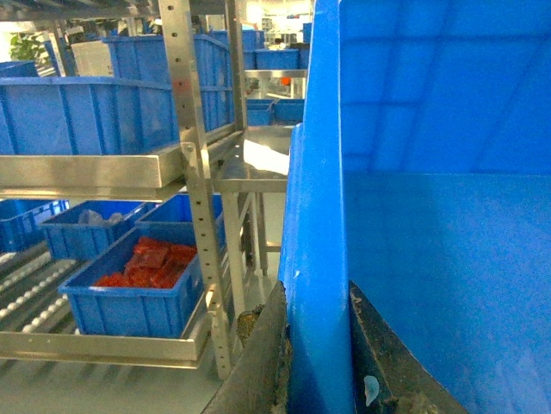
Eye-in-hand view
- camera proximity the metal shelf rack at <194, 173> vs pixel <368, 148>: pixel <368, 148>
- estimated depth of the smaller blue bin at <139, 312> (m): 1.004
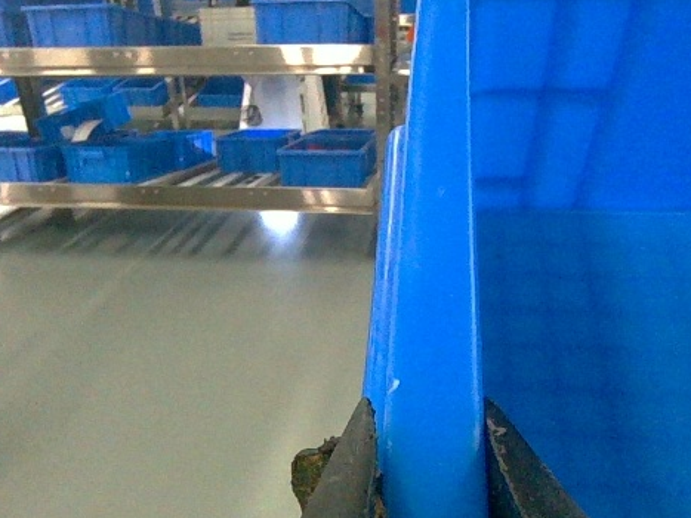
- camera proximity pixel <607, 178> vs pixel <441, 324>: pixel <441, 324>
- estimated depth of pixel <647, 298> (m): 0.285
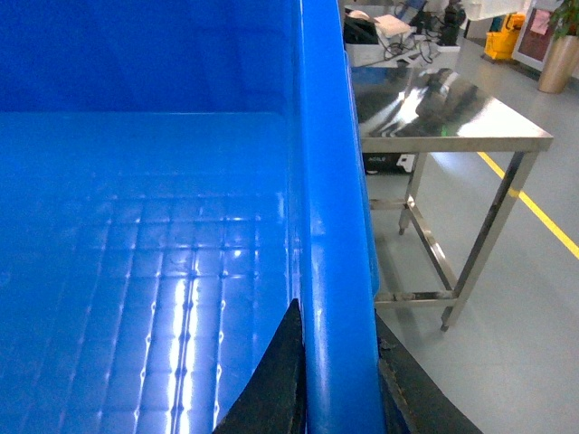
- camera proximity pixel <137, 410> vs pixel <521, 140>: pixel <137, 410>
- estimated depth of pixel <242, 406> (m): 0.065
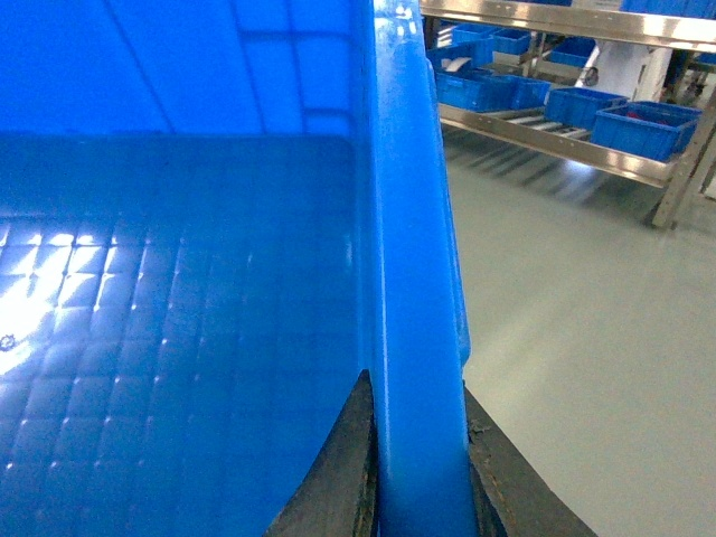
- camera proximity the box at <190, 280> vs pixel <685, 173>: box at <190, 280>
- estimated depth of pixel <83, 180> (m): 0.300
